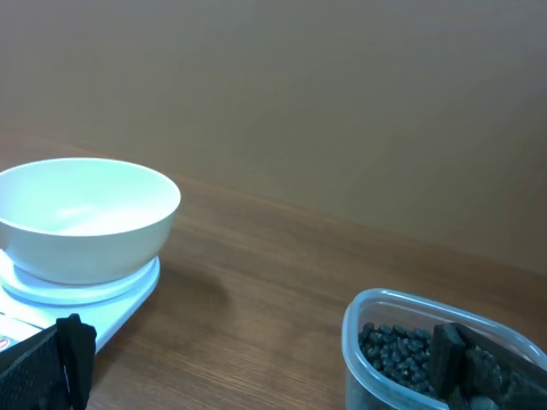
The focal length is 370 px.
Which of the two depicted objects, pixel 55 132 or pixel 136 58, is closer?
pixel 136 58

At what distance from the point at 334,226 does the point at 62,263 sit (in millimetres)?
417

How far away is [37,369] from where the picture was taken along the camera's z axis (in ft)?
0.249

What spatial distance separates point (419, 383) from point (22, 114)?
0.822 metres

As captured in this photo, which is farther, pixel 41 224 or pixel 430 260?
pixel 430 260

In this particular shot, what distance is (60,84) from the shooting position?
67.5 centimetres

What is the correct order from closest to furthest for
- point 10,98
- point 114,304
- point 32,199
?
point 114,304 < point 32,199 < point 10,98

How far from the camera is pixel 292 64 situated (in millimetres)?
565

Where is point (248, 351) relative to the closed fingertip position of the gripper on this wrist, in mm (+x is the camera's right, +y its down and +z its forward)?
(-20, 99, 242)

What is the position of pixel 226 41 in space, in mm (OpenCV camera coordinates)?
(-74, -257, 575)

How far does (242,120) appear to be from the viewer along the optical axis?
2.026 ft

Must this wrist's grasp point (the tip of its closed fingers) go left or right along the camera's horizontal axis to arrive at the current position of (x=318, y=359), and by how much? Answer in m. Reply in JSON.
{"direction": "right", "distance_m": 0.045}

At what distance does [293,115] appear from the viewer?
0.594 metres

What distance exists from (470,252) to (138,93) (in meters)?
0.623

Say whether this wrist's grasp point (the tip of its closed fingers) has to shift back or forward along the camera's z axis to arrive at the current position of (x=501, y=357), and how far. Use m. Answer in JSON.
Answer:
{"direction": "back", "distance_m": 0.020}

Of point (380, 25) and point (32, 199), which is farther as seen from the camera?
point (380, 25)

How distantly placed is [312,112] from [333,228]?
18.7cm

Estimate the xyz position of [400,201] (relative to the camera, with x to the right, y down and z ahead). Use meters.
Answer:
(0.206, -0.006, 0.604)

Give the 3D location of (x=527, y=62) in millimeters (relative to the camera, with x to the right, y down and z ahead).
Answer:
(335, -189, 493)

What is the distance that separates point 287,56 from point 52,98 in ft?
1.520

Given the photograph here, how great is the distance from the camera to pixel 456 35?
501 millimetres

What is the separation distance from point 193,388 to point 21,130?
70.3 centimetres

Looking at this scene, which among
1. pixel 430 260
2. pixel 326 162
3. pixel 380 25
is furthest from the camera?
pixel 326 162

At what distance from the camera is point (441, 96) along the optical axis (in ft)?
1.746

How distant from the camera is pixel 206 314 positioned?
369 millimetres

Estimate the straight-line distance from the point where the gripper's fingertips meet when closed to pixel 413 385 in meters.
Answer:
0.221

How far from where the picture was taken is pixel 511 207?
56.6cm
